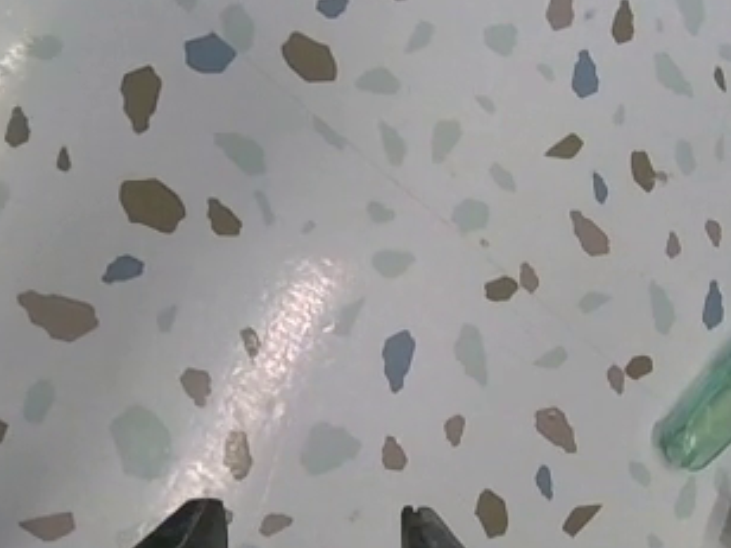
Prompt: How far is the point at (191, 295) from the point at (229, 473)? Give it in cm. Reply in plain English.
Response: The real-world distance between the point at (191, 295) and the point at (229, 473) is approximately 5.1 centimetres.

Prompt: Depth reading at the point at (191, 295)? Give it in cm. Reply in plain English.
Response: The point at (191, 295) is at a depth of 26.2 centimetres.

Prompt: For this image, determine the depth of the point at (15, 546). Give it in cm. Reply in plain English.
Response: In camera coordinates, the point at (15, 546) has a depth of 22.8 centimetres.

Prompt: Pick the nearer of the point at (233, 153) and the point at (656, 84). Reply in plain English.
Response: Of the two, the point at (233, 153) and the point at (656, 84), the one nearest the camera is the point at (233, 153).

Prompt: what is distance between the point at (15, 546) and the point at (129, 364)
Give it in cm. Reply in plain English.
Response: A string stretched from the point at (15, 546) to the point at (129, 364) would measure 5.5 centimetres.

Prompt: camera to the point at (172, 176) distance pls
Give it in cm. Reply in plain English.
Response: The depth of the point at (172, 176) is 26.6 centimetres.

Prompt: does the camera sit more than 10 centimetres from the point at (229, 473)
True or false?
Response: True

